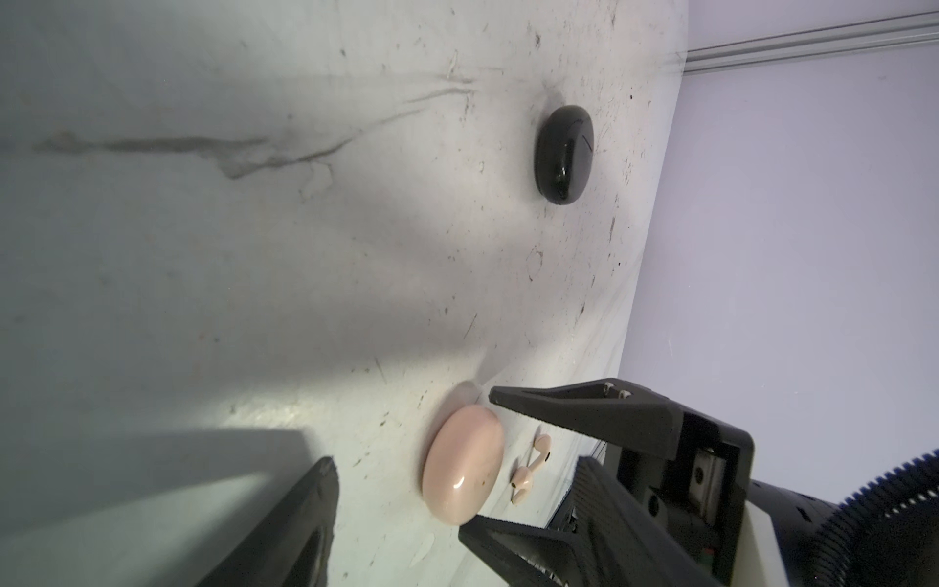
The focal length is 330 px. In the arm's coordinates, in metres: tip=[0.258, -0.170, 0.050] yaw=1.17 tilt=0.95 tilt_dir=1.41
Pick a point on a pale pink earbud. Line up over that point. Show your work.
Pale pink earbud: pixel (523, 478)
Going straight down, the gripper lands at: (370, 427)
Gap right in the picture ≈ 0.125 m
Gap up in the picture ≈ -0.114 m
Picture right, in the arm's axes = (cos(yaw), sin(yaw)) = (cos(1.17), sin(1.17)) = (0.390, 0.921)
Picture up, in the arm's axes = (-sin(yaw), cos(yaw)) = (-0.921, 0.390)
Move = gap right × picture right + gap up × picture up = 0.125 × (0.390, 0.921) + (-0.114) × (-0.921, 0.390) = (0.154, 0.071) m
New position = tip + move = (0.258, -0.170) + (0.154, 0.071) = (0.412, -0.099) m
Length of the move = √(0.154² + 0.071²) = 0.170 m
Lined up before moving (within 0.02 m)? 0.170 ≥ 0.02, so no
